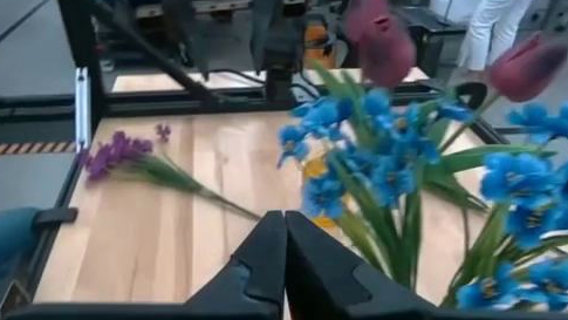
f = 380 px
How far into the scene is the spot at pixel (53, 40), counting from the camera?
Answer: Approximately 303.8 cm.
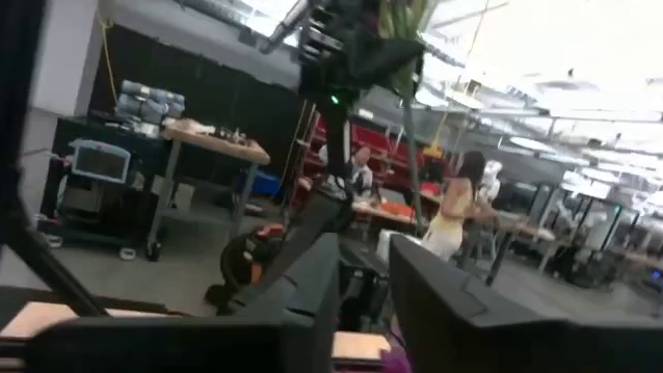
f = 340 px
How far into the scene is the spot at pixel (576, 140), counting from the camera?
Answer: Approximately 444.9 cm.
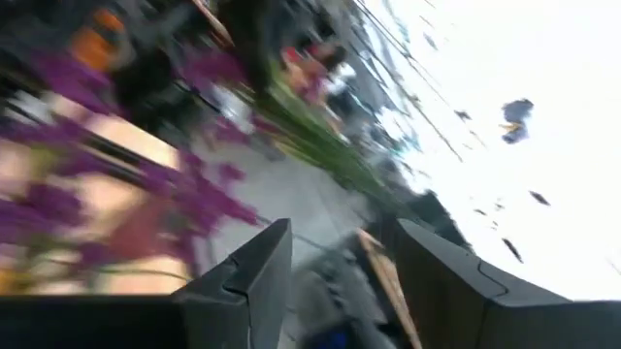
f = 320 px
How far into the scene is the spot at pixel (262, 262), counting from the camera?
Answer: Approximately 7.2 cm.
